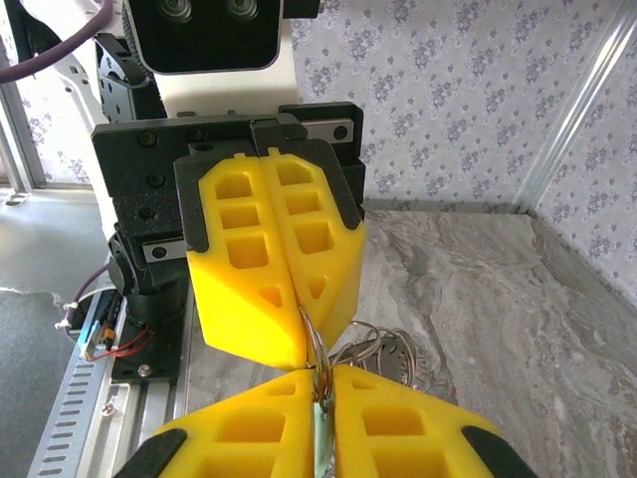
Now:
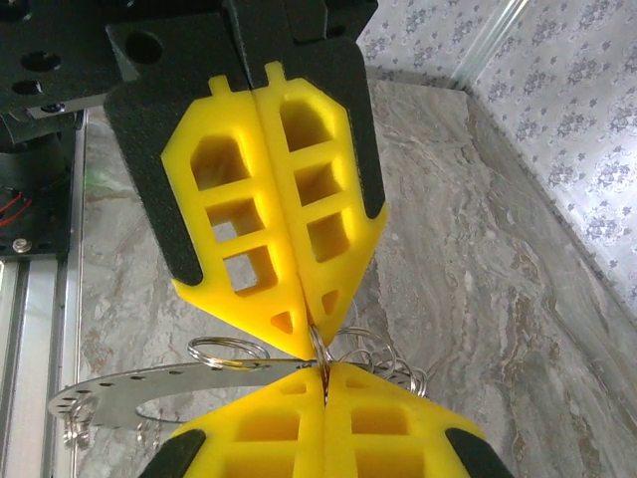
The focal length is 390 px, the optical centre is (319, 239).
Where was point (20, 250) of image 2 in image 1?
[143, 374]
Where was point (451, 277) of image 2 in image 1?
[538, 403]
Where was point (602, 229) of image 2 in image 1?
out of view
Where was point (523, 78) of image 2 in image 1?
[584, 199]
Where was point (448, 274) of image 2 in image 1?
[534, 400]
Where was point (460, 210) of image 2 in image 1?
[539, 331]
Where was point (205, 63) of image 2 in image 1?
moved
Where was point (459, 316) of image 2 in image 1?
[554, 449]
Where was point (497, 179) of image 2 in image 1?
[576, 298]
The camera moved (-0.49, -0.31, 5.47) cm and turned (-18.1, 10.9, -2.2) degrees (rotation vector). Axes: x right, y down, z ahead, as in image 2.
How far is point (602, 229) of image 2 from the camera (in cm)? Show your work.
Same point in image 1: out of view, so can't triangulate
Estimated depth ≈ 63.1 cm
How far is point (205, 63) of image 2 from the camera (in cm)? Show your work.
Same point in image 1: it moved, so can't triangulate
Estimated depth ≈ 7.2 cm
